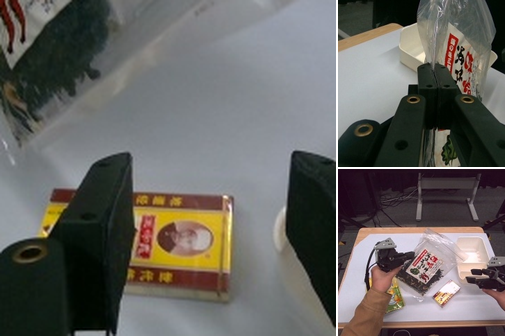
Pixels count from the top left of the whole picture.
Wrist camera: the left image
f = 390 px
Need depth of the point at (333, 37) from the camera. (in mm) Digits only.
334
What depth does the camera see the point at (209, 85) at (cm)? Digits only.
32.4
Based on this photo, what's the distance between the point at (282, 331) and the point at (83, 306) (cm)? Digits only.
17.3
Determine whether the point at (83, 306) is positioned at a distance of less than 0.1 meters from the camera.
Yes
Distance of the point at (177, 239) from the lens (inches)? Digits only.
9.1
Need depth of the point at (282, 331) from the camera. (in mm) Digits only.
216
